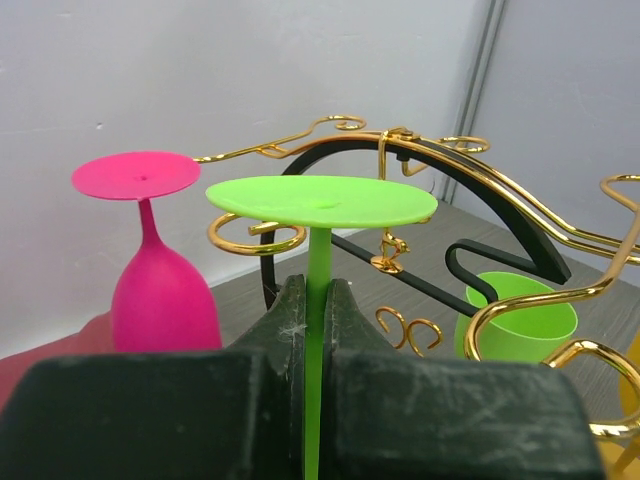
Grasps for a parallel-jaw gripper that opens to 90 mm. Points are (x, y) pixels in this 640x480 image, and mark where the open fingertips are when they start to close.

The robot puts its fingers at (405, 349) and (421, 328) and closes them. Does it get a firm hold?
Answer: Yes

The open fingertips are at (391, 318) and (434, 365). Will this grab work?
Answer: Yes

